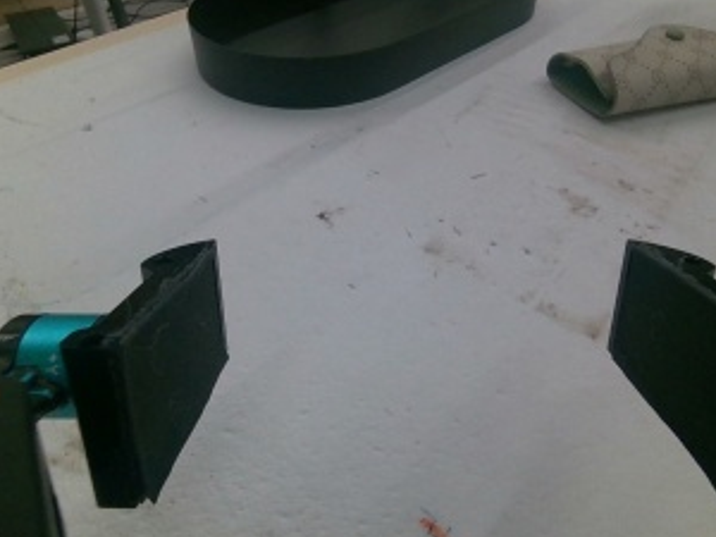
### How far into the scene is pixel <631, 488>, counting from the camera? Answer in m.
0.143 m from the camera.

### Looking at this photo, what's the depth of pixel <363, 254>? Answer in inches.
Close to 8.5 in.

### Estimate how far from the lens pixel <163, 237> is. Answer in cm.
About 22.6 cm.

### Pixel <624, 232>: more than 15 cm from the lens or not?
yes

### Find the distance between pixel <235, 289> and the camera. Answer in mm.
The camera is 202 mm from pixel <235, 289>.

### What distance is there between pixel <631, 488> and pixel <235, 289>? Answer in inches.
Just about 5.8 in.

